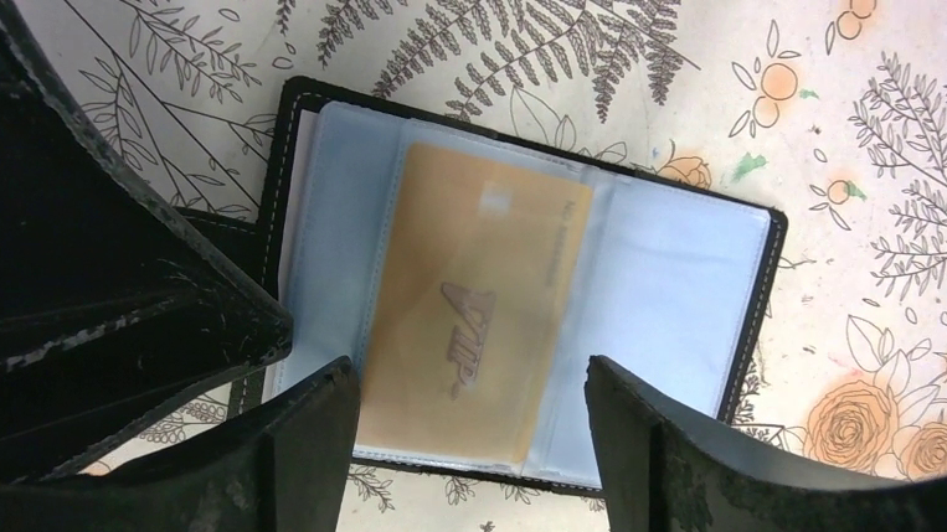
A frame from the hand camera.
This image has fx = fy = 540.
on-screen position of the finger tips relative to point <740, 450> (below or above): Above.
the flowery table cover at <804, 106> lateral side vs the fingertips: Right.
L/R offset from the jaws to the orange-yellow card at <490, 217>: Right: 0.005 meters.
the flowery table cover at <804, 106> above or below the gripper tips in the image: Above.
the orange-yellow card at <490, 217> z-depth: 0.149 meters.
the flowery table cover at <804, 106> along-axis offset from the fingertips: 0.076 meters.
